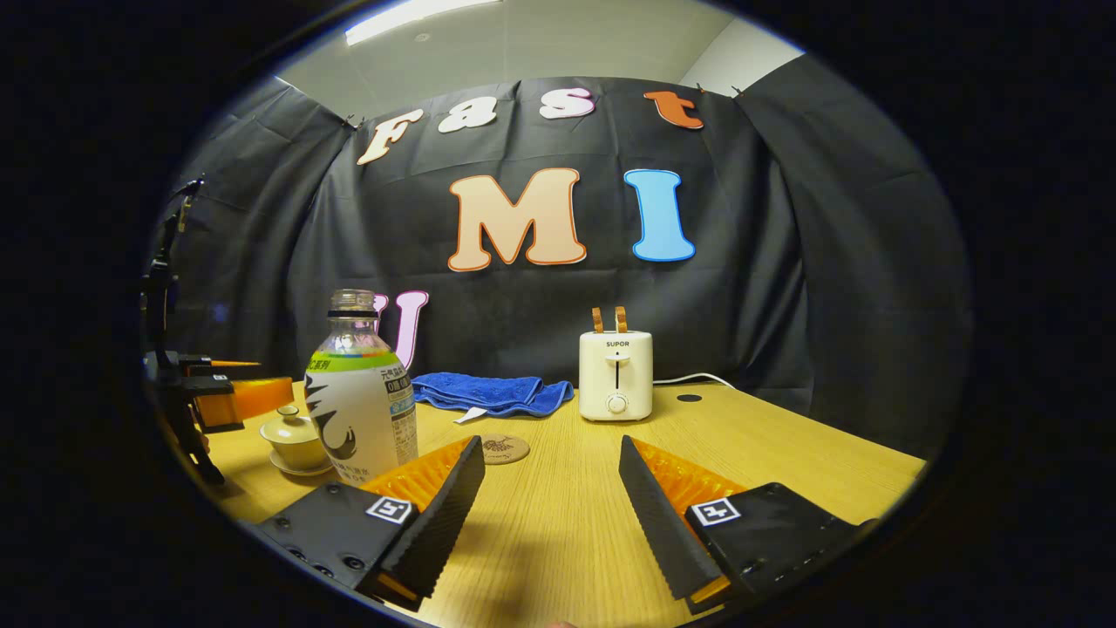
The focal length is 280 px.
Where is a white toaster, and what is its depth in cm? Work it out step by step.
Pixel: (614, 354)
Edges: (579, 375), (652, 375)
Apparent size = 652 - 579 = 73 px
True size ≈ 12.4 cm
Depth = focal length · true size / apparent size = 280 · 12.4 / 73 = 47.6 cm
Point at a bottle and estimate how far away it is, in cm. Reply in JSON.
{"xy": [358, 382], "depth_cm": 10.4}
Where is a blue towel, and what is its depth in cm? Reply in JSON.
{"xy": [455, 391], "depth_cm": 57.2}
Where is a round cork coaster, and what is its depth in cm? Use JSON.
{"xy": [506, 450], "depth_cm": 35.0}
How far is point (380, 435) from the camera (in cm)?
10.6
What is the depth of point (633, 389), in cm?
44.0
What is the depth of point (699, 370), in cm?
68.1
